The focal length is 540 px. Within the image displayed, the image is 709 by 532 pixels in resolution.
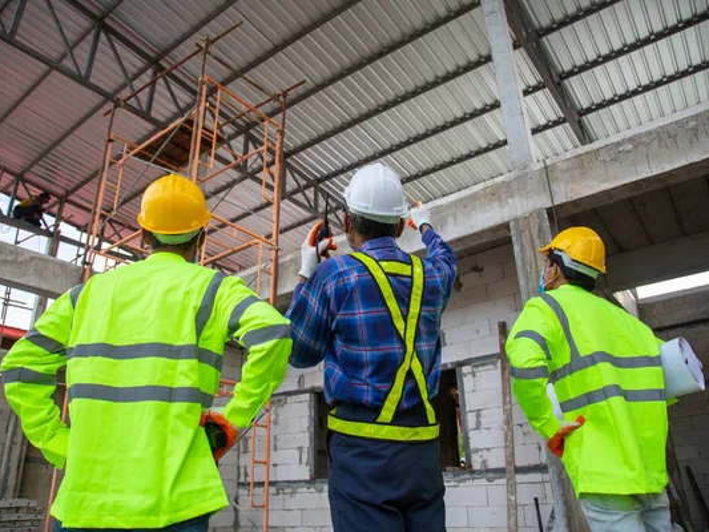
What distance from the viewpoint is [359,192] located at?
88.3 inches

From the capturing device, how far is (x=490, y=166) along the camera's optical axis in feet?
41.5

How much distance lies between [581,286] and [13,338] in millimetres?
17067

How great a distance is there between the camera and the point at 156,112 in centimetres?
1245

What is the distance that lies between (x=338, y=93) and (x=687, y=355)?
385 inches

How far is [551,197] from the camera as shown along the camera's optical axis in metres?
5.58

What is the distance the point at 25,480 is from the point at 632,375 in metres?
12.0

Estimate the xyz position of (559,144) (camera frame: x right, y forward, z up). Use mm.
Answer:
(4510, 11939, 2680)

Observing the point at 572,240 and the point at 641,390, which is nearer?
the point at 641,390

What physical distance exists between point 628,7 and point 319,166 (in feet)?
23.5

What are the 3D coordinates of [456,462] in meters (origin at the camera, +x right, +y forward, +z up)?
(2.33, 12.32, -4.46)

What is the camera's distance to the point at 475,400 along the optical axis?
24.5 ft

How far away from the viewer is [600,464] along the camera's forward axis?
2.17 meters

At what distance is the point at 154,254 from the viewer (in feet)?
6.44

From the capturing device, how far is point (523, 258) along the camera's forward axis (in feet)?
18.2

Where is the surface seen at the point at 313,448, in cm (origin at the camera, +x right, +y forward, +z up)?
(-70, 923, -312)

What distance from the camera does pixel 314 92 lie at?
11.2 meters

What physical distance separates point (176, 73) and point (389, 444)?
38.4ft

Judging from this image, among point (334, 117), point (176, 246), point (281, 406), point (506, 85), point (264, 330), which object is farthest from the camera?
point (334, 117)

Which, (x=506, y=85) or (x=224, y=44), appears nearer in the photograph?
(x=506, y=85)

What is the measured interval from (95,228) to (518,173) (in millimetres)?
6361

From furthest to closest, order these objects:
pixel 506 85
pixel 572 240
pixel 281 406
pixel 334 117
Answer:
pixel 334 117
pixel 281 406
pixel 506 85
pixel 572 240

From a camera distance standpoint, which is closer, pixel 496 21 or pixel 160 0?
pixel 496 21
